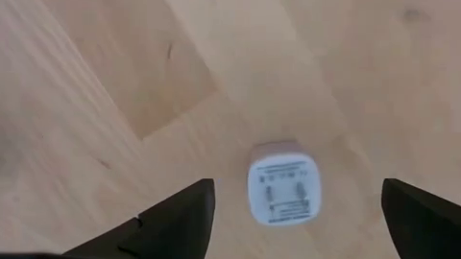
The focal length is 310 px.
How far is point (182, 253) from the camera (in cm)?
7.8
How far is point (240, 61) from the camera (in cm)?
14.7
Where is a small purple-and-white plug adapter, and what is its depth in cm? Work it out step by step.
Position in the image: (285, 193)
Opposite edges: (247, 187), (319, 179)
Size in the image = √((319 - 247)² + (187 - 179)²) = 72 px
Real size ≈ 2.9 cm
Distance = focal length × real size / size in the image = 310 × 2.9 / 72 = 12.5 cm
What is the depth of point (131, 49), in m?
0.144
